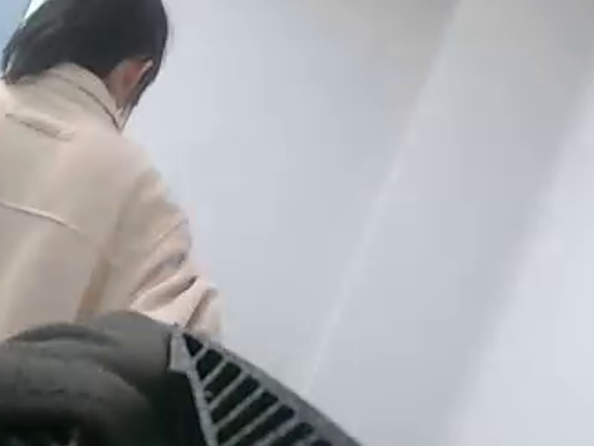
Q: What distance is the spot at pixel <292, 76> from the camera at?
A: 5.1 ft
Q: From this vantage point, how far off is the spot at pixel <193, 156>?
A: 5.0 ft
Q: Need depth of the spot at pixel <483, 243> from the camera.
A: 4.6 ft
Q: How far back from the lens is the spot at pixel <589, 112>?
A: 4.6 ft
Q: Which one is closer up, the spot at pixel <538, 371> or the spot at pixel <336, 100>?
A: the spot at pixel <538, 371>
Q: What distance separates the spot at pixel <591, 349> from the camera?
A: 3.6 ft
